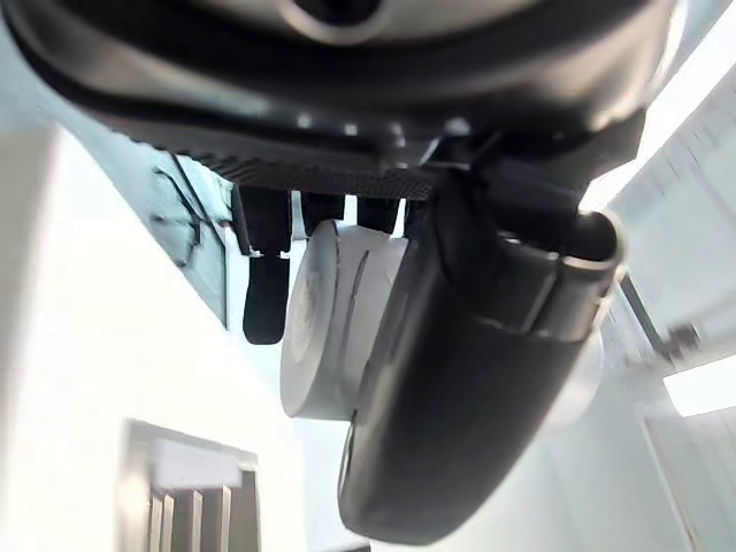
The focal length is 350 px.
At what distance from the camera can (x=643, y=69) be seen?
41 millimetres

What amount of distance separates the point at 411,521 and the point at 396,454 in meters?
0.02

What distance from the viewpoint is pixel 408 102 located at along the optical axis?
44 millimetres

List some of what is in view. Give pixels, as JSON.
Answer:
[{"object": "mug", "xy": [332, 315]}]

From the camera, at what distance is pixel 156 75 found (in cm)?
4.5

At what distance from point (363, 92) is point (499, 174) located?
0.02m

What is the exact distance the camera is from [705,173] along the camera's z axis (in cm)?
155.7

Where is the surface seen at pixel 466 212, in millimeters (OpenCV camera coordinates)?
(12, -11, 49)

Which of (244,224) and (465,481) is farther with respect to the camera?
(244,224)

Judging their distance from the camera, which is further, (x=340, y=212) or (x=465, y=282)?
(x=340, y=212)

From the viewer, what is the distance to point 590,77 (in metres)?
0.04

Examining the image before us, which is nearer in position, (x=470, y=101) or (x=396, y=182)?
(x=470, y=101)

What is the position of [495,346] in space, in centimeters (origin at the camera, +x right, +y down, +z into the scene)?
(1.6, 0.8, 5.1)

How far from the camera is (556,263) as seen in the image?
0.05m

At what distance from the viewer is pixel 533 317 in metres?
0.05

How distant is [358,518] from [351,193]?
0.237ft

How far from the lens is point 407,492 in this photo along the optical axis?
2.69 inches

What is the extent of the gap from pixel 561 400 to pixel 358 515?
0.08m
